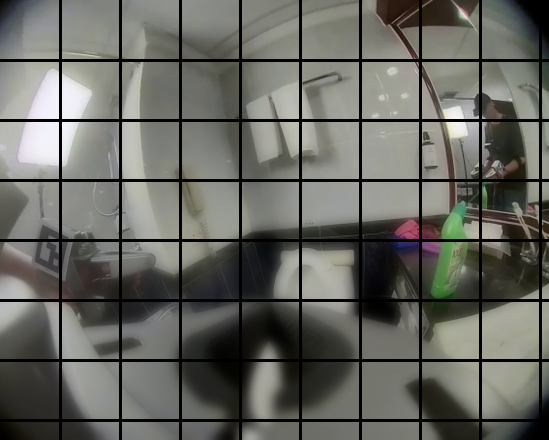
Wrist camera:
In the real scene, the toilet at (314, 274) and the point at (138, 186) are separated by 86 cm, point to point.
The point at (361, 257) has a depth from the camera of 71 cm.
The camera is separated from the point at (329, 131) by 63 cm.
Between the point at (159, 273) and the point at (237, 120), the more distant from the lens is the point at (237, 120).
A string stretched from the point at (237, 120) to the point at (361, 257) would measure 109 cm.
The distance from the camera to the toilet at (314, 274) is 63 cm.
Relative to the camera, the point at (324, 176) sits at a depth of 70 cm.
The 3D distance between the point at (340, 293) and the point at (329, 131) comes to 74 cm.
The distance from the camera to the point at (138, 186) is 47 cm.
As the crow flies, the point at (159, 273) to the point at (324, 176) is 93 cm.
